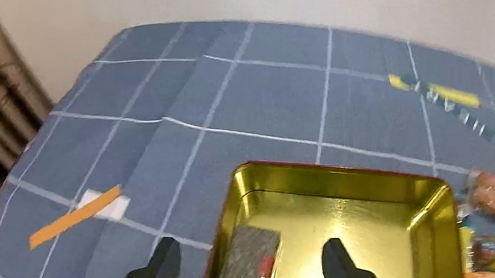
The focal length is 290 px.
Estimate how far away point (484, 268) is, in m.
0.17
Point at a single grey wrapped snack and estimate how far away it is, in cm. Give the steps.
Position in the image: (250, 266)
Edge pixels: (225, 259), (272, 273)
Apparent size = √((272 - 225)² + (273 - 259)²) = 49 px
Actual size ≈ 3.5 cm
Distance from the camera = focal length · actual size / apparent size = 290 · 3.5 / 49 = 20.7 cm
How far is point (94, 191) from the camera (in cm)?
28.6
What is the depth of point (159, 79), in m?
0.38
